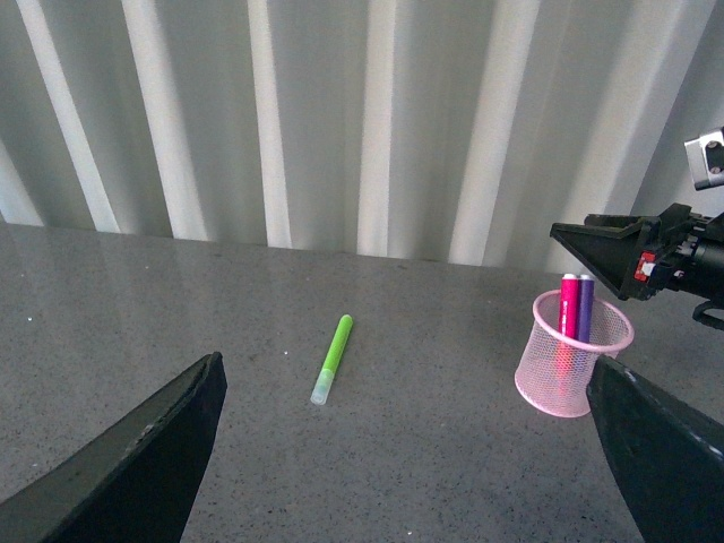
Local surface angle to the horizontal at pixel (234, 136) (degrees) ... 86
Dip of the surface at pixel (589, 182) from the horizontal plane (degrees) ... 88
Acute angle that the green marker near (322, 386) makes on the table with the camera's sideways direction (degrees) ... 78
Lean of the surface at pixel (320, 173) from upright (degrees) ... 3
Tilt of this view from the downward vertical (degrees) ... 59
